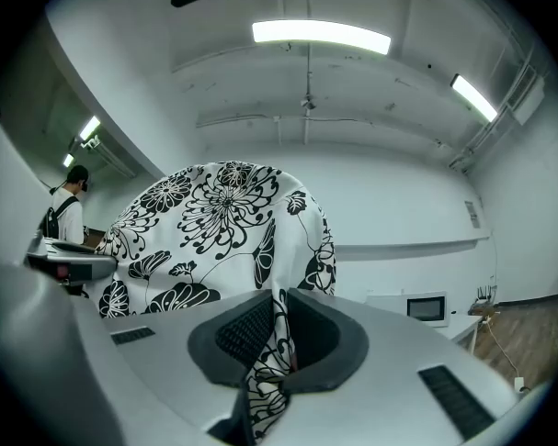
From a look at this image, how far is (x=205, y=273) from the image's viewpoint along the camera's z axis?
0.130 m

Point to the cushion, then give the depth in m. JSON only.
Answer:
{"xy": [210, 240], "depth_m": 0.147}

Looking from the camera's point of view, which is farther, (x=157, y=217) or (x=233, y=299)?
(x=157, y=217)

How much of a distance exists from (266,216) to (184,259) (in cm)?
10.5

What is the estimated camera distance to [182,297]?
0.120m

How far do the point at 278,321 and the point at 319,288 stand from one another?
4.2 centimetres

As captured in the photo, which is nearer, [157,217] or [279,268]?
[279,268]

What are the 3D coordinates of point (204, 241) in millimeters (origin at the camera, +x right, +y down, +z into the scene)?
(-84, 22, 147)

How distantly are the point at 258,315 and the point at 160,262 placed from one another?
0.466 feet

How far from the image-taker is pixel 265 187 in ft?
0.513

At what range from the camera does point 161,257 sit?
0.456ft

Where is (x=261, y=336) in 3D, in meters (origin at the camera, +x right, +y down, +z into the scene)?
(-0.013, 0.079, 0.081)

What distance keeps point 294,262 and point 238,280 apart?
0.059 metres

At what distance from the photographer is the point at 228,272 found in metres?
0.132

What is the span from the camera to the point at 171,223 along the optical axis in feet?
0.518

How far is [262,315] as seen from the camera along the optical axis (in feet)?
0.271

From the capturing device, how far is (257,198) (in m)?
0.157
